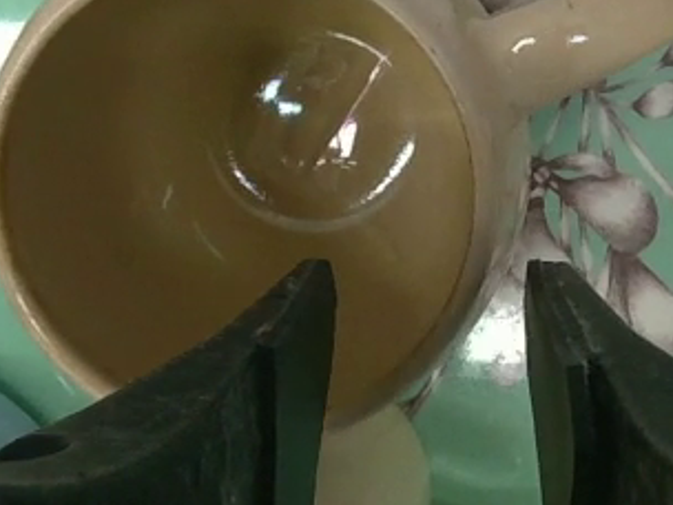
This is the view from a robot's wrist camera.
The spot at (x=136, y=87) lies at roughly 0.177 metres from the camera.
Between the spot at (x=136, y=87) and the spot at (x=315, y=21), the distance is 0.050 metres.
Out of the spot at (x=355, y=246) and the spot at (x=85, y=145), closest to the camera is the spot at (x=85, y=145).
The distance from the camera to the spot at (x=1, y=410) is 0.258 metres.
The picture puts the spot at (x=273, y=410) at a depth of 0.100 metres.
